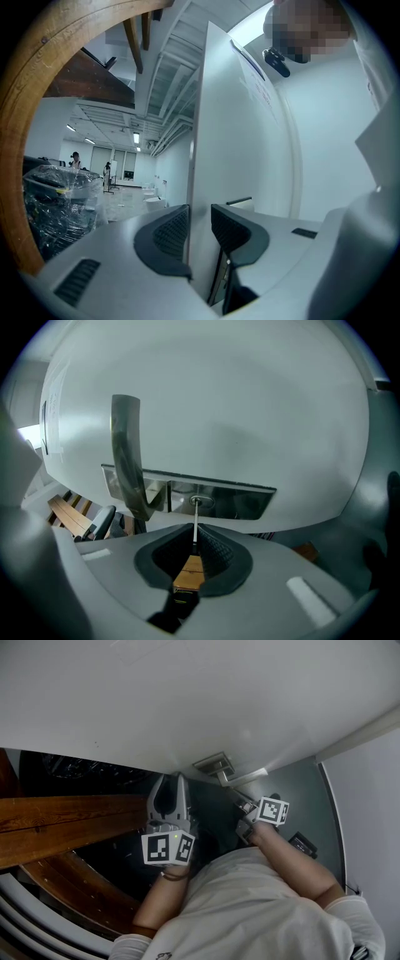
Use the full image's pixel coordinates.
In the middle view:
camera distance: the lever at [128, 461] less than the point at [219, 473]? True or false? true
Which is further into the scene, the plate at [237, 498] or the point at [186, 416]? the plate at [237, 498]
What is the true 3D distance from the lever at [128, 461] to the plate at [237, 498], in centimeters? 14.6 cm
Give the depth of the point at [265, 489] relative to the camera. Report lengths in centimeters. 13.5 cm
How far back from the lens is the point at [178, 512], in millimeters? 155 mm
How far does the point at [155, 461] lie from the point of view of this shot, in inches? 5.0 in
